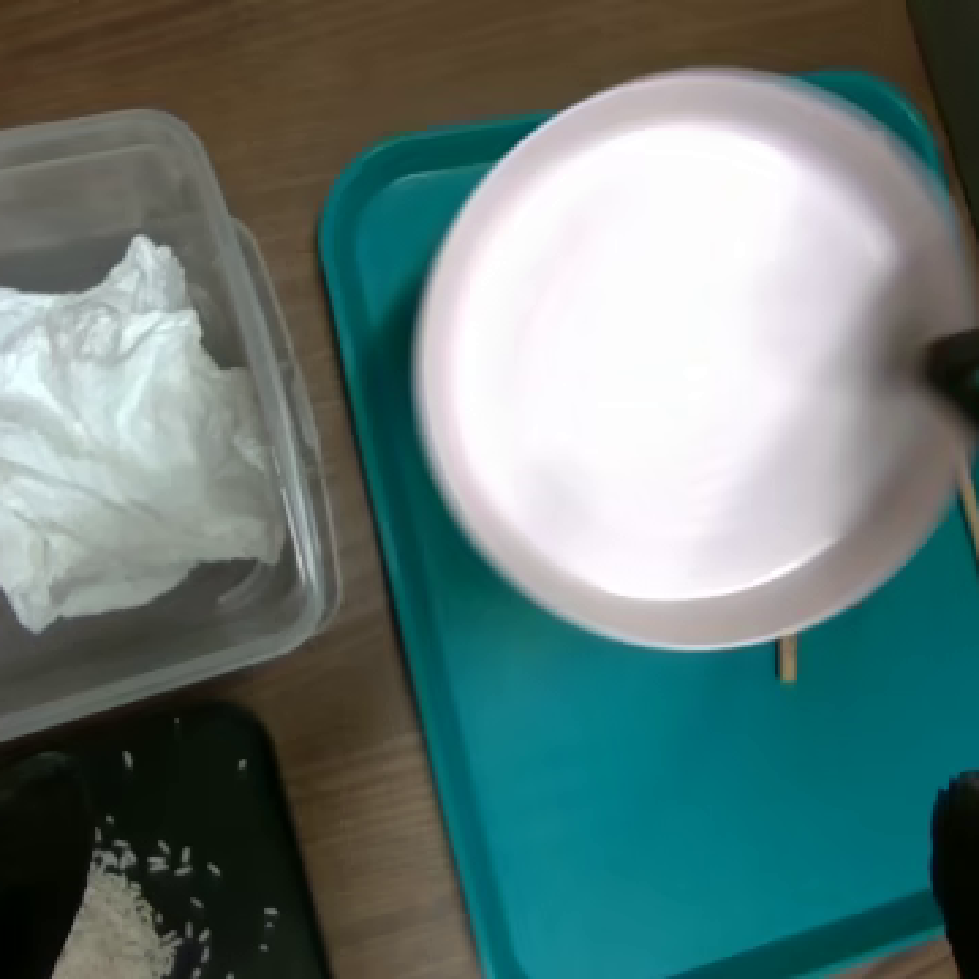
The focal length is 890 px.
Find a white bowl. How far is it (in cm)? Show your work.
Position in the image: (705, 276)
Edge pixels: (421, 329), (921, 382)
Span in the image = sqrt((921 - 421)**2 + (382 - 329)**2) = 503 px
Physical span ~ 17.5 cm
Depth = focal length * physical span / span in the image = 890 * 17.5 / 503 = 31.0 cm
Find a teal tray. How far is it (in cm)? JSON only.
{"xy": [686, 803], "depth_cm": 40.8}
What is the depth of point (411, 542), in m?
0.393
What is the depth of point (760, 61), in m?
0.440
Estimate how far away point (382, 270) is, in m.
0.399
